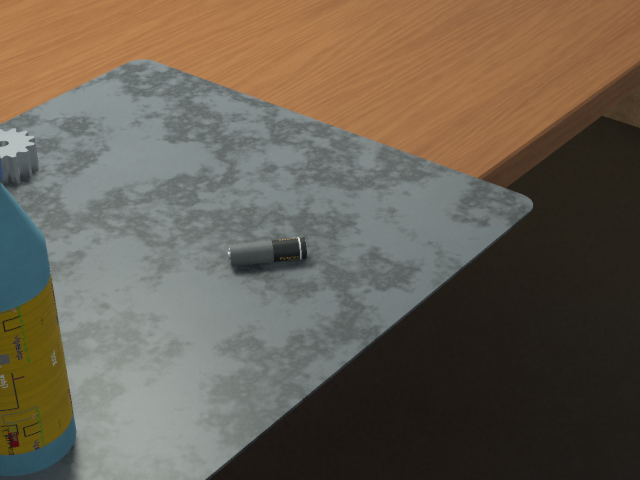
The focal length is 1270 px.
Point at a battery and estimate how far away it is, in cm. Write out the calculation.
Pixel: (267, 251)
Edges: (228, 255), (306, 247)
Span in the image = √((306 - 228)² + (255 - 247)²) = 78 px
Real span ≈ 5.1 cm
Depth = focal length × real span / span in the image = 1270 × 5.1 / 78 = 83.0 cm
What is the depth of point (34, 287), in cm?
61.9
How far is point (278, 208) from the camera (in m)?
0.89
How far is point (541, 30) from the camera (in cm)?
113.4
